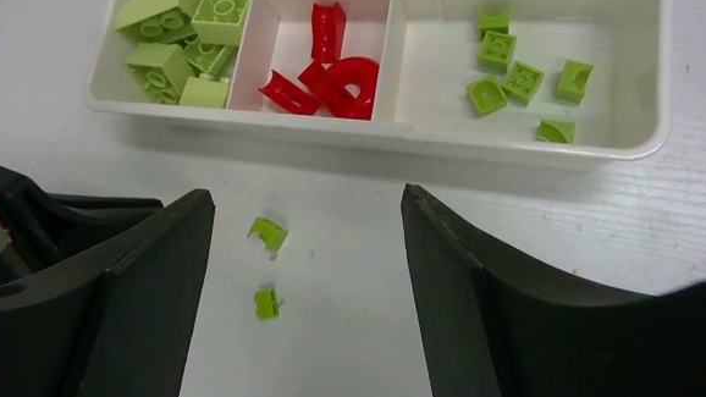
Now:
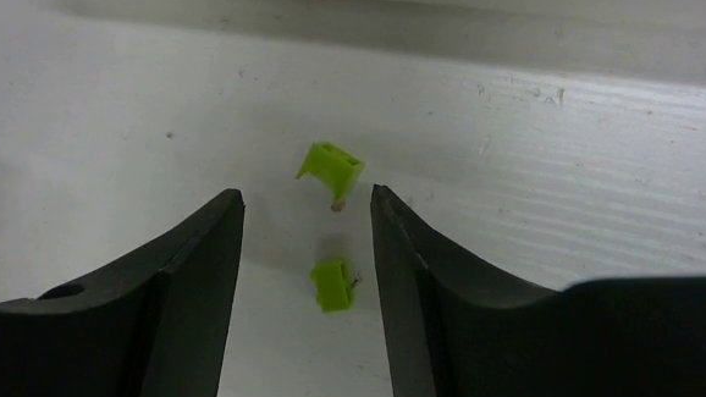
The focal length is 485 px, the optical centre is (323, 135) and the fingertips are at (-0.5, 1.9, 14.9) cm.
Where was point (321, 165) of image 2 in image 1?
[261, 230]
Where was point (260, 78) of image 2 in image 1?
[235, 184]
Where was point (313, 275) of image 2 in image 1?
[255, 298]
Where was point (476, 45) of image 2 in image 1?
[348, 166]
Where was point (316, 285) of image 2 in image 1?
[256, 303]
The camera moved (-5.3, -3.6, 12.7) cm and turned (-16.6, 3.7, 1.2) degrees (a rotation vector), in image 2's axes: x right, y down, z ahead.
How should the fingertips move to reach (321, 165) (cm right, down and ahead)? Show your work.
Match in image 1: (261, 230)
Lens distortion: small
With the camera's turn undone = (261, 230) rotated by (16.6, -3.7, -1.2) degrees = (230, 90)
Shift in x = 230 - 321 = -91 px
Pixels from centre = 230 - 323 = -93 px
Depth = (focal length * move right - pixels from centre * move ahead) / shift = (485 * (-5.3) - (-93) * 12.7) / (-91) = (-2570.5 - (-1181.1)) / (-91) = -1389.4 / (-91) = 15.3 cm
Right of the camera = (x - centre x) * depth / focal length = (321 - 323) * 15.3 / 485 = -0.1 cm
Down from the camera = (y - centre y) * depth / focal length = (165 - 135) * 15.3 / 485 = 0.9 cm
From the fingertips = (right, down, depth) - fingertips = (-0.1, 0.9, 15.3) - (-0.5, 1.9, 14.9) = (0.4, -1.0, 0.4) cm
Between the fingers? maybe
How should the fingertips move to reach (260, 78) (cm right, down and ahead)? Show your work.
Match in image 1: (235, 184)
Lens distortion: small
With the camera's turn undone = (235, 184) rotated by (16.6, -3.7, -1.2) degrees = (200, 44)
Shift in x = 200 - 260 = -60 px
Pixels from centre = 200 - 323 = -123 px
Depth = (focal length * move right - pixels from centre * move ahead) / shift = (485 * (-5.3) - (-123) * 12.7) / (-60) = (-2570.5 - (-1562.1)) / (-60) = -1008.4 / (-60) = 16.8 cm
Right of the camera = (x - centre x) * depth / focal length = (260 - 323) * 16.8 / 485 = -2.2 cm
Down from the camera = (y - centre y) * depth / focal length = (78 - 135) * 16.8 / 485 = -2.0 cm
From the fingertips = (right, down, depth) - fingertips = (-2.2, -2.0, 16.8) - (-0.5, 1.9, 14.9) = (-1.7, -3.9, 1.9) cm
Between the fingers? no
